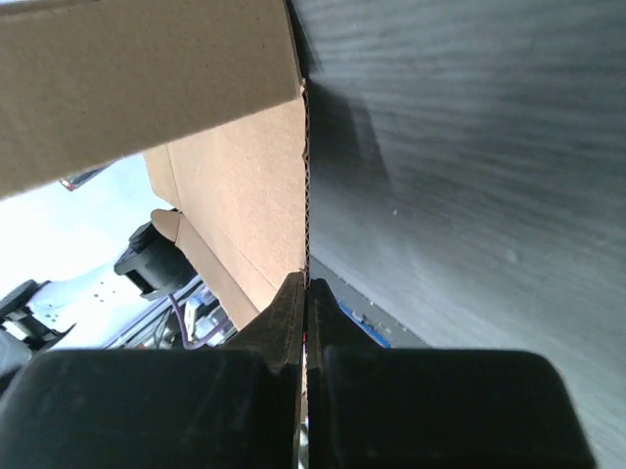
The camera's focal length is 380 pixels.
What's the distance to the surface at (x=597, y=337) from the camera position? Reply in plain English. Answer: Depth: 89 mm.
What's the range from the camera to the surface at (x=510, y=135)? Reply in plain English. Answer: That's 71 mm.
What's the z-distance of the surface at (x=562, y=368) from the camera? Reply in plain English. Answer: Its depth is about 112 mm.
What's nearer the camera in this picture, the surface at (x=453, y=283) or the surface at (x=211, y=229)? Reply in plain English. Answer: The surface at (x=453, y=283) is closest.
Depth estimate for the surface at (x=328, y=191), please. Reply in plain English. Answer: Looks like 173 mm.
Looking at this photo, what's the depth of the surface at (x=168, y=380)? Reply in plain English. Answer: Close to 33 mm.
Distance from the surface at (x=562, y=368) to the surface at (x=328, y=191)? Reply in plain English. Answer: About 109 mm apart.
